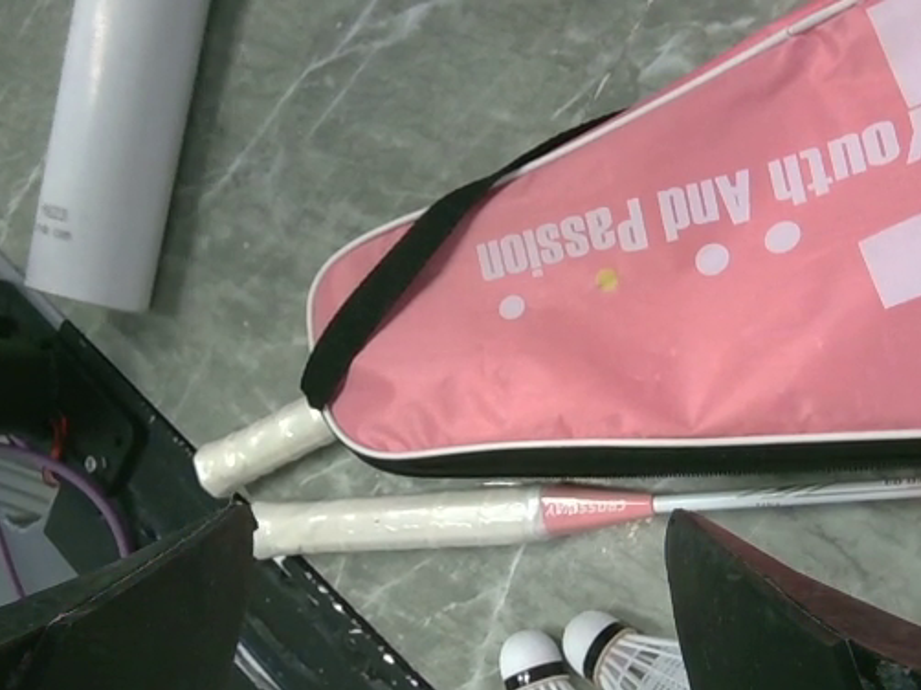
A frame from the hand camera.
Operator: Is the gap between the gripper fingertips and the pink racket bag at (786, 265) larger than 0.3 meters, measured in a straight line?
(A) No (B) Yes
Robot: A
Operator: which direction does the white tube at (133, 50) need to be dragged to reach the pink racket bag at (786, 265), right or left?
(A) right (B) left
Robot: A
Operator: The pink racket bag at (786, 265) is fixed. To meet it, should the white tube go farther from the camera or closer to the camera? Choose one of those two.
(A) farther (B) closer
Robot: B
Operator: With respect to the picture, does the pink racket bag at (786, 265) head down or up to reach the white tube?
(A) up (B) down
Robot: A
